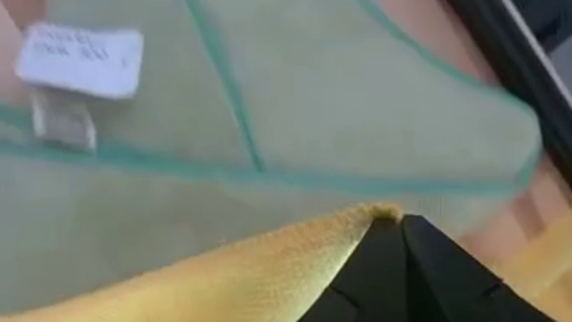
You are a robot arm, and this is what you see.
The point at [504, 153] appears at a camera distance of 32cm.
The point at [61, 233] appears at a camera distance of 25cm.
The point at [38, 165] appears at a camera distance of 25cm.
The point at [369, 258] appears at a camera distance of 8cm.
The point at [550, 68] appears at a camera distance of 33cm.
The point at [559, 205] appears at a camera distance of 34cm.
